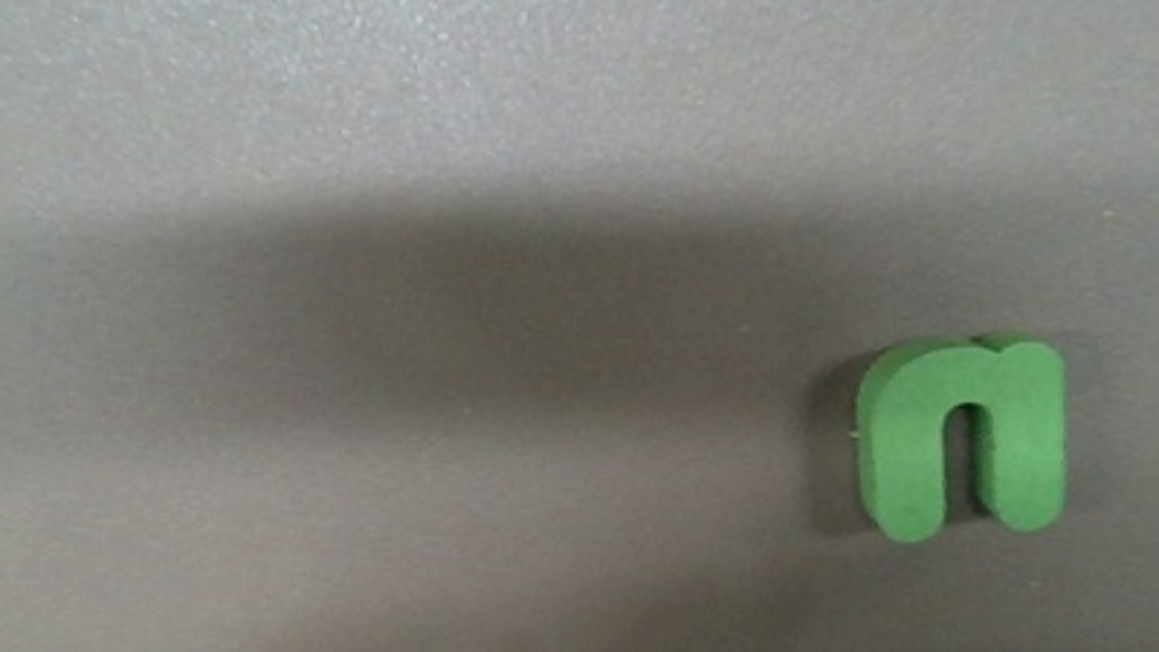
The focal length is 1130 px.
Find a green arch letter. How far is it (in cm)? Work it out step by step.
Location: (1003, 378)
Edges: (857, 446), (1065, 428)
Size in pixels = sqrt((1065 - 857)^2 + (446 - 428)^2) = 209 px
Real size: about 2.5 cm
Depth = focal length * real size / size in pixels = 1130 * 2.5 / 209 = 13.5 cm
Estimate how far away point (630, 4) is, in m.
0.135
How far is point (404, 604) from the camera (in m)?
0.150
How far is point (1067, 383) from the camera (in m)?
0.142
